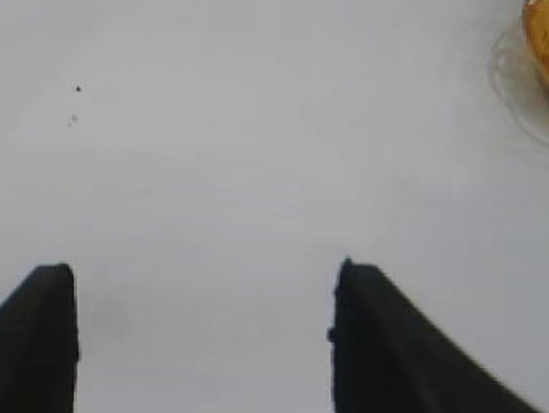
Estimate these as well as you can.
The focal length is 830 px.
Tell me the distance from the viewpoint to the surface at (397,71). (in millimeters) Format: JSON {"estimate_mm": 454}
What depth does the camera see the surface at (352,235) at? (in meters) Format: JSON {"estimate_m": 0.40}
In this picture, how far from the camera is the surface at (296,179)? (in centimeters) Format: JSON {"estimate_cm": 41}
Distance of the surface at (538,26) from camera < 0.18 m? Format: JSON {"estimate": false}
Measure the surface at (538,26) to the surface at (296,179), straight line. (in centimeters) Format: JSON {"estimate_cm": 15}
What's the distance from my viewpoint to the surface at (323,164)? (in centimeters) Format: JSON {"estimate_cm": 42}
